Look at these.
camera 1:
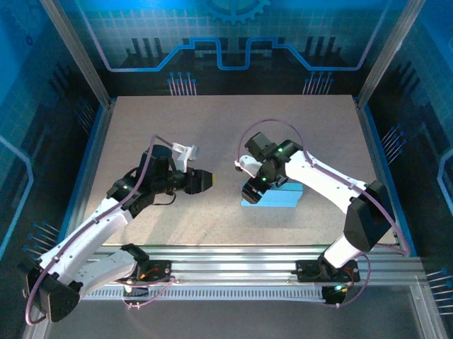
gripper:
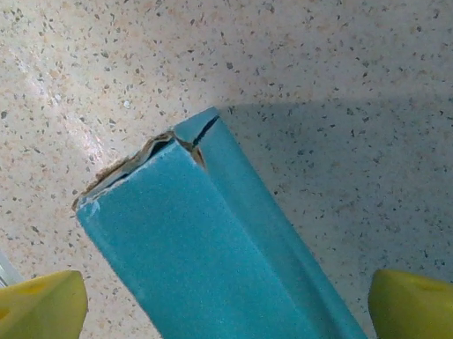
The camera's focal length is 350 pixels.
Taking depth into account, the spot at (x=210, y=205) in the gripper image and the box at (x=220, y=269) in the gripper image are 14mm apart.
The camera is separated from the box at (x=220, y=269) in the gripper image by 73mm.
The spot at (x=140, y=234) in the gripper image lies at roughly 70mm from the camera.
